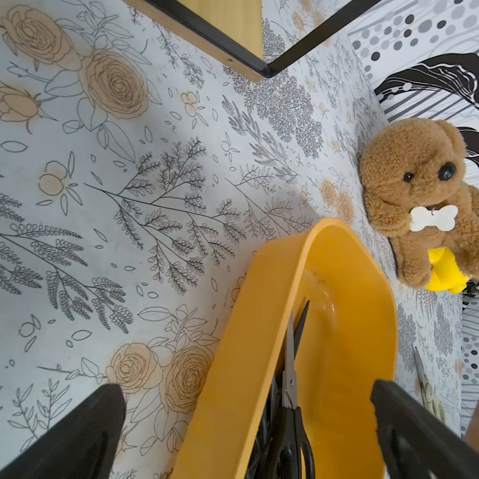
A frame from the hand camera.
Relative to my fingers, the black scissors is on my right.
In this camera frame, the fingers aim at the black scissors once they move down.
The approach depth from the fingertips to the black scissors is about 4.7 cm.
